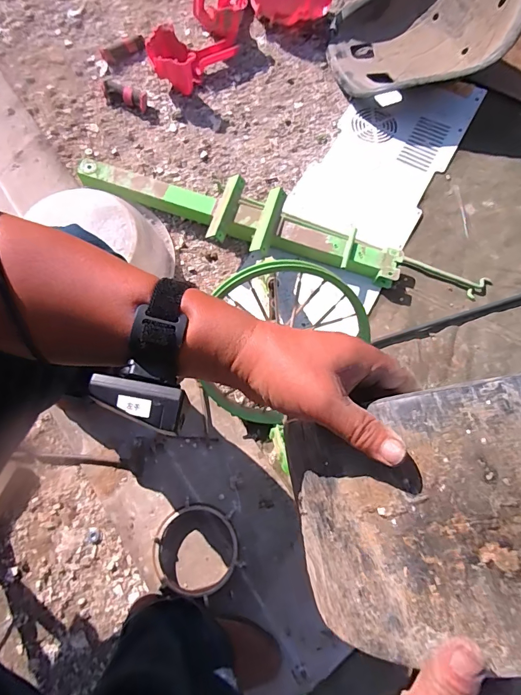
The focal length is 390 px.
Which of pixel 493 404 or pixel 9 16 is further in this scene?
pixel 9 16

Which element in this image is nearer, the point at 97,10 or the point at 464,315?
the point at 464,315

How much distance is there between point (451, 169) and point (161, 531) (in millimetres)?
1022

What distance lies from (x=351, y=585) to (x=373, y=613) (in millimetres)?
21

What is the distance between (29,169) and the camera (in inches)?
35.72

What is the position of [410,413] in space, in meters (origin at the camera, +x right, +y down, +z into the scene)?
(0.101, 0.044, 0.274)

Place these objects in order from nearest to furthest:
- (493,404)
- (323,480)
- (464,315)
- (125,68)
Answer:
(493,404) → (323,480) → (464,315) → (125,68)

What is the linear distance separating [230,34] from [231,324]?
105.5 cm

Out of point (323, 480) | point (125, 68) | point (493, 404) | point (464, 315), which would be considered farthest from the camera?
point (125, 68)

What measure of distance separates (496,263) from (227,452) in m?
0.73

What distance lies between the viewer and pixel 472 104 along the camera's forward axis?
3.246 ft

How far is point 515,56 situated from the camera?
102.5cm

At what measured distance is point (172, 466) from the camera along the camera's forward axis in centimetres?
75.8

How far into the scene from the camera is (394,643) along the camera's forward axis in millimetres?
267

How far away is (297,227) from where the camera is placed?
859mm

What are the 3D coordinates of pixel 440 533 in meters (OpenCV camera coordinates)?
(0.111, 0.115, 0.256)

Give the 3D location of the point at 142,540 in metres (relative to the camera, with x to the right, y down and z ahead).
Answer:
(-0.218, 0.349, 0.723)

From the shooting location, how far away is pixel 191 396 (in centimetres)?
79.8

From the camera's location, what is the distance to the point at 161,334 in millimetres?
264

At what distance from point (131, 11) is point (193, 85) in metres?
0.33

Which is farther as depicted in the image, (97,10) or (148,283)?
(97,10)

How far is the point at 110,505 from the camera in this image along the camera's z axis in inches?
28.97

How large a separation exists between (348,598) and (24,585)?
2.210 ft
